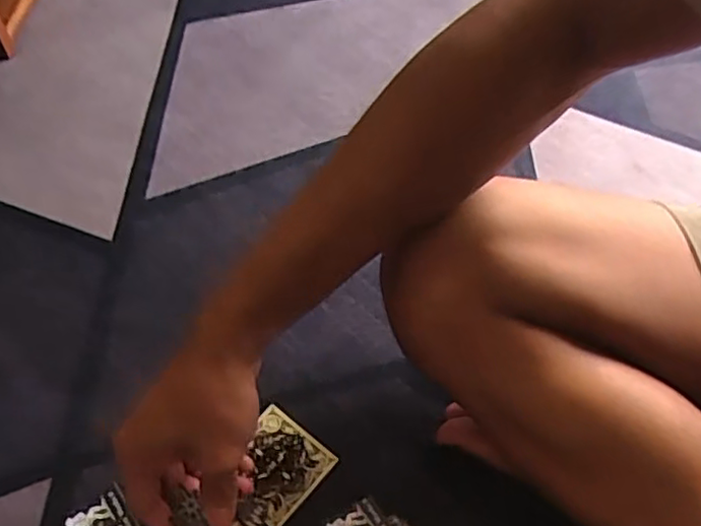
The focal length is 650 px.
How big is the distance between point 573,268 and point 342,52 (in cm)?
41.1

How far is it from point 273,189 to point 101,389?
0.230 meters

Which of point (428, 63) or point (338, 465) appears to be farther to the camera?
point (338, 465)

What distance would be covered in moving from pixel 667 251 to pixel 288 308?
0.232m

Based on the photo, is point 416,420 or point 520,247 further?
point 416,420

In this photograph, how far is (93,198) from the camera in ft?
1.931

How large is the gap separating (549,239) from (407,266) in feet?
0.284

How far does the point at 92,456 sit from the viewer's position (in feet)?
1.533

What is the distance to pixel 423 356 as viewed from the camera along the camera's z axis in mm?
398

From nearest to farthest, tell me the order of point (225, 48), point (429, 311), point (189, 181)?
1. point (429, 311)
2. point (189, 181)
3. point (225, 48)

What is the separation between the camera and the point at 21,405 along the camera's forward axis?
485 mm

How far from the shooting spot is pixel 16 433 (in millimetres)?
474

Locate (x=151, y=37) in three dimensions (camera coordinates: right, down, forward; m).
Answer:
(-0.215, -0.245, 0.737)

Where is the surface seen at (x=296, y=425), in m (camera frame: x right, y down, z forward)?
(-0.040, 0.123, 0.480)

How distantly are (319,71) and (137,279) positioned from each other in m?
0.283

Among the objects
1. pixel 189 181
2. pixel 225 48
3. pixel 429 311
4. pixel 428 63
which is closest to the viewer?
pixel 428 63

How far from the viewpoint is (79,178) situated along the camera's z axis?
0.595 metres

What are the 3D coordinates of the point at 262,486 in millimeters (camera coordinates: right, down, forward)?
(-62, 160, 455)

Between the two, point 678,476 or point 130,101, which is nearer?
point 678,476

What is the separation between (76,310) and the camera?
53.4 centimetres

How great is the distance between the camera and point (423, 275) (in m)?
0.379

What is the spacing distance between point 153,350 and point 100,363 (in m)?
0.041

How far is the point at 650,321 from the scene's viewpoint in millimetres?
373
